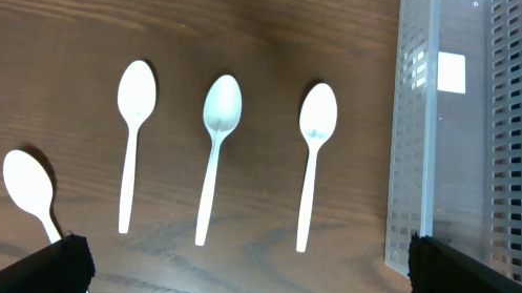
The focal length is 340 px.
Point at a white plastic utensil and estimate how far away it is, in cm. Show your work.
Location: (224, 97)
Opposite edges: (203, 245), (227, 76)
Size in pixels = √((227 - 203)² + (245 - 76)²) = 171 px
Real size ≈ 16.6 cm
Distance = focal length · real size / size in pixels = 340 · 16.6 / 171 = 33.0 cm
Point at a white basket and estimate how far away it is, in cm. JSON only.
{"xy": [482, 186], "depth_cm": 35.3}
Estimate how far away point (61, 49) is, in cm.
35.3
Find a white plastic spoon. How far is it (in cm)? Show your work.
Location: (319, 106)
Opposite edges: (296, 250), (324, 83)
Size in pixels = √((324 - 296)² + (250 - 83)²) = 169 px
Real size ≈ 16.8 cm
Distance = focal length · real size / size in pixels = 340 · 16.8 / 169 = 33.8 cm
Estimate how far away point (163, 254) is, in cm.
32.4
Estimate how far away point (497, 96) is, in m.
0.36
